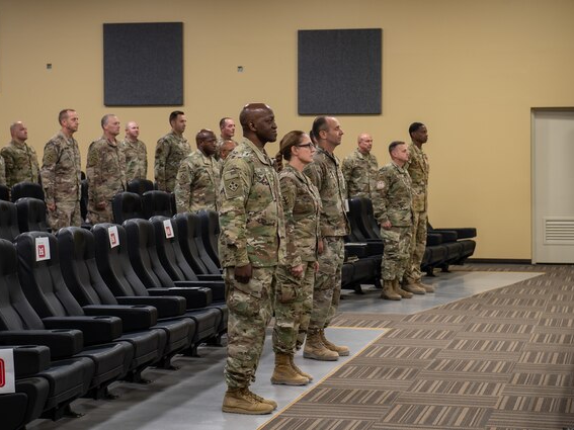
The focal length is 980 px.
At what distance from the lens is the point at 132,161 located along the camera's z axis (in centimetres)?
1242

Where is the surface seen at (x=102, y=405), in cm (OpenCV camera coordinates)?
(-100, 104, 531)

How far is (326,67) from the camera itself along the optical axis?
14.0 metres

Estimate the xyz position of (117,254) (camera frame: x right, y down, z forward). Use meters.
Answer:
(-1.08, 0.25, 6.22)

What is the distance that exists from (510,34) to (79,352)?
10.4 m

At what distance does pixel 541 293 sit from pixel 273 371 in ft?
16.8

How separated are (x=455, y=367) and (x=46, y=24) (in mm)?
10140

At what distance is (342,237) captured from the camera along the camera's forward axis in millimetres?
6813

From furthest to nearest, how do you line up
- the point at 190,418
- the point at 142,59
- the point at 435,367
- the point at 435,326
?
the point at 142,59 → the point at 435,326 → the point at 435,367 → the point at 190,418

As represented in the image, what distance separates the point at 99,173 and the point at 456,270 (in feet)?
16.4

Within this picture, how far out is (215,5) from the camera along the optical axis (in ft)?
46.8

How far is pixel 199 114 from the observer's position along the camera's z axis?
14268 millimetres

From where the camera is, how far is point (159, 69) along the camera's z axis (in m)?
14.3

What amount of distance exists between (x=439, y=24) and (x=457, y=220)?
2769mm

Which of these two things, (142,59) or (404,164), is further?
(142,59)

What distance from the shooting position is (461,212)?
548 inches

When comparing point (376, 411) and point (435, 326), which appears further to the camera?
point (435, 326)

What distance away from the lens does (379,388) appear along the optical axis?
5803mm

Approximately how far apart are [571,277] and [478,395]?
22.4 ft

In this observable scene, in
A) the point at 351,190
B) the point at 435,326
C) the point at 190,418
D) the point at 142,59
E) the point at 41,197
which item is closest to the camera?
the point at 190,418

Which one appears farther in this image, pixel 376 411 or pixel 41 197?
pixel 41 197

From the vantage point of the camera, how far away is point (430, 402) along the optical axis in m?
5.44

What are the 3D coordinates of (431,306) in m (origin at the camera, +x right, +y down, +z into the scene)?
(1.40, 0.88, 9.45)
